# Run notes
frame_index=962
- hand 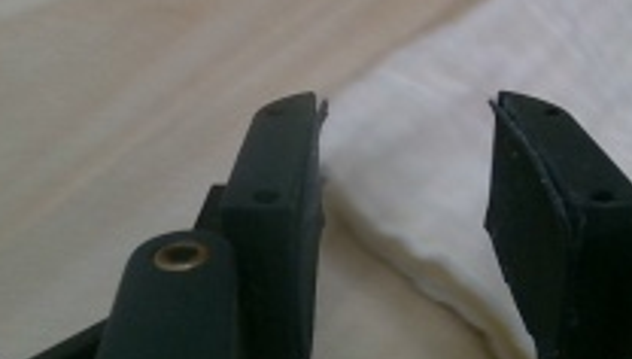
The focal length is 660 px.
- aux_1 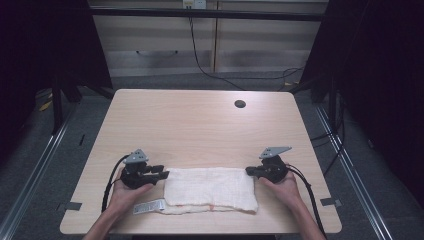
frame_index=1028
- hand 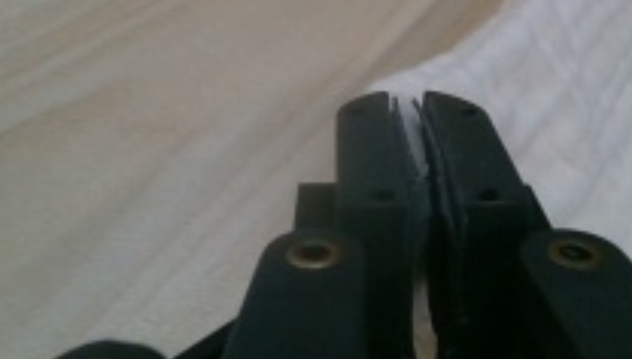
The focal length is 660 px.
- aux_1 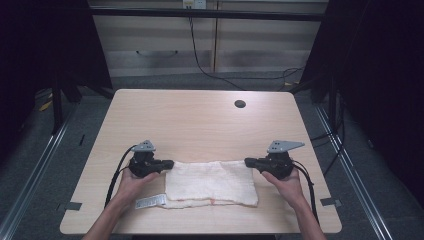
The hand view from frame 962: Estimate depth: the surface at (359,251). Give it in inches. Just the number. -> 5.4
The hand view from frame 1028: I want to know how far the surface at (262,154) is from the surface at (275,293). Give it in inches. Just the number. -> 3.0
